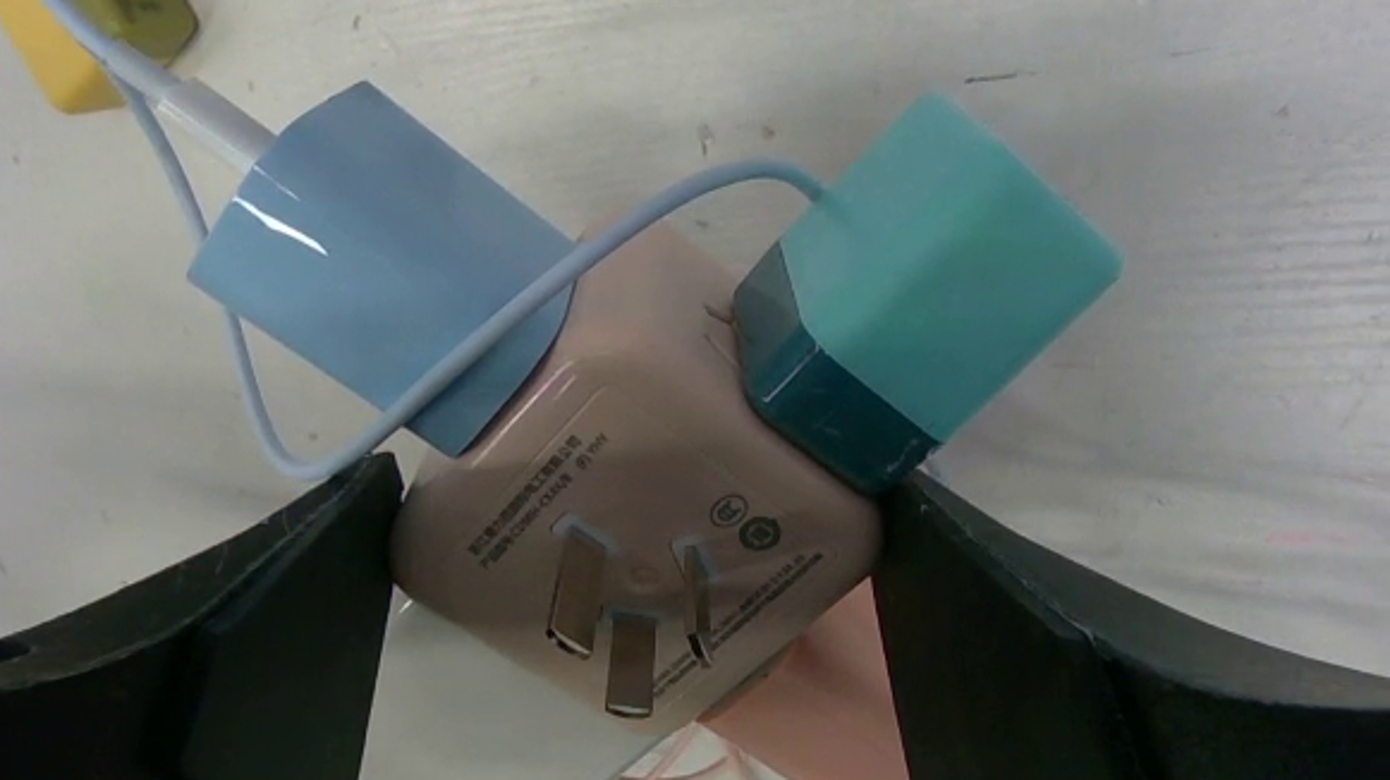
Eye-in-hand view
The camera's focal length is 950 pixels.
1. If you counted objects on each side of the photo's vertical midline, which side's count, right or left, would leave out the teal plug?
left
2. If you stood in front of the camera facing into its lens, which hand would be on the side of the teal plug: left or right?
left
